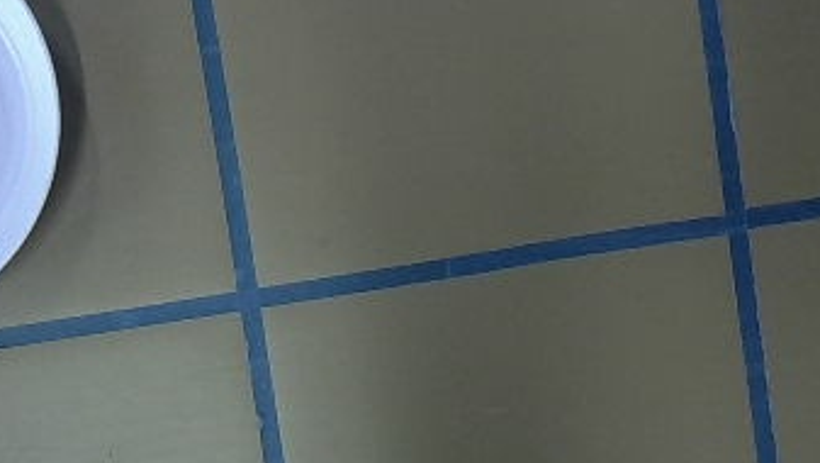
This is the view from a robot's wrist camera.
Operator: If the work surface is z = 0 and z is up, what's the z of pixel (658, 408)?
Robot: 0.0 cm.
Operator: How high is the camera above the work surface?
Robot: 54.9 cm.
